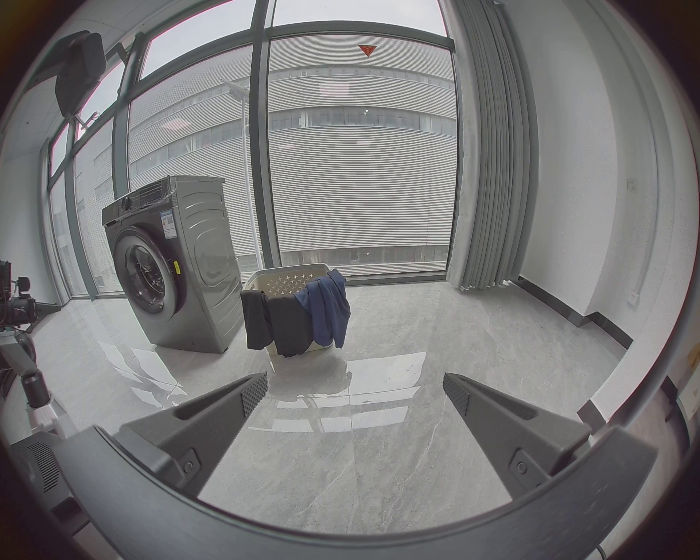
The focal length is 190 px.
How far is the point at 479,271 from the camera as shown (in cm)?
126.4

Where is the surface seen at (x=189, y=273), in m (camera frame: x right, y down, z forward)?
(-0.644, -0.024, 0.616)

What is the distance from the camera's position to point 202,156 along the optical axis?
100.7cm

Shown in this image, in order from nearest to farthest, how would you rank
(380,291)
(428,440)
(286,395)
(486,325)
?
(428,440) → (286,395) → (486,325) → (380,291)

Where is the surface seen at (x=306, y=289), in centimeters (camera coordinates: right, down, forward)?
(-16.8, 3.6, 71.8)

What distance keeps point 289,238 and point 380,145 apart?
948mm

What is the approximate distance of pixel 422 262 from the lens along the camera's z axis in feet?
5.119

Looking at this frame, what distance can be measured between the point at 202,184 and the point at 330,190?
824mm

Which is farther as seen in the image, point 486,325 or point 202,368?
point 486,325

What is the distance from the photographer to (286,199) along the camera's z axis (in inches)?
49.58

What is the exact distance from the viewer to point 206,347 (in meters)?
0.777

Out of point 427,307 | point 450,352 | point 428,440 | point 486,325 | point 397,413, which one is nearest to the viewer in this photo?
point 428,440

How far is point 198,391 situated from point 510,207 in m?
2.157

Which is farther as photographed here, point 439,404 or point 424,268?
point 424,268

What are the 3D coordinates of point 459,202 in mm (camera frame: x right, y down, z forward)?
(777, -551, 1181)

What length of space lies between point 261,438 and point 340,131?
65.98 inches

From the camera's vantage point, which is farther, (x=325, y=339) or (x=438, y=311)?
(x=438, y=311)

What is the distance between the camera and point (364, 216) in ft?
4.476

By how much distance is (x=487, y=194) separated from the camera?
3.446 ft

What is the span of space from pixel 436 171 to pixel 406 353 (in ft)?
4.295

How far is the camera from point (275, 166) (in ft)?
3.784

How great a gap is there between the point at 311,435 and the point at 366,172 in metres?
1.479

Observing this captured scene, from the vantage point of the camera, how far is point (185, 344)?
0.766m
